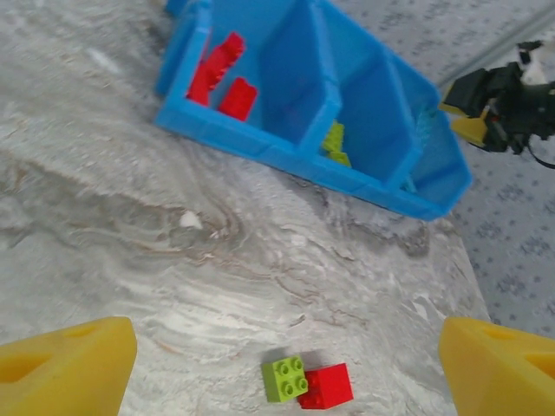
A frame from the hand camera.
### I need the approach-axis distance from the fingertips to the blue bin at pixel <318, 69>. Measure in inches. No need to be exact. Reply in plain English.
The along-axis distance from the fingertips to the blue bin at pixel <318, 69> works out to 13 inches.

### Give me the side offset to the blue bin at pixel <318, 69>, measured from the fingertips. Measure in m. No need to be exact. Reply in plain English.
To line the gripper up with the blue bin at pixel <318, 69>, it needs to move 0.04 metres right.

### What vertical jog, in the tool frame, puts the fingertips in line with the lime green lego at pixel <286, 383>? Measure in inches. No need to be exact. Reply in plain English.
In the tool frame, the vertical correction needed to align with the lime green lego at pixel <286, 383> is 7 inches down.

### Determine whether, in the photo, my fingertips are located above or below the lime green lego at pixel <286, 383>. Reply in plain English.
In the photo, the fingertips are above the lime green lego at pixel <286, 383>.

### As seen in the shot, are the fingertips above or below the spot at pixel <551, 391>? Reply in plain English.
In the shot, the fingertips are above the spot at pixel <551, 391>.

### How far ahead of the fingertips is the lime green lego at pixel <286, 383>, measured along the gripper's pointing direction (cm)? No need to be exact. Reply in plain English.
The gripper's remaining advance to be level with the lime green lego at pixel <286, 383> is 13 centimetres.

